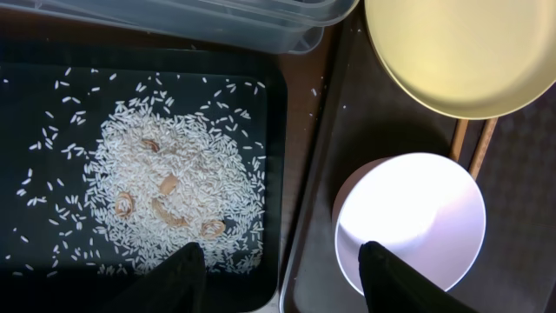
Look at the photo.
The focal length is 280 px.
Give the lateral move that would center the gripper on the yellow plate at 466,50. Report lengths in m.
Just about 0.158 meters to the right.

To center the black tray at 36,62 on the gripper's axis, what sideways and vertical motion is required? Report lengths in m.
It's 0.173 meters to the left and 0.045 meters up.

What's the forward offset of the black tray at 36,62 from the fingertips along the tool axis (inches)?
5.4 inches along the approach axis.

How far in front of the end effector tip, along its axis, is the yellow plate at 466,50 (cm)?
Still 18.2 centimeters.

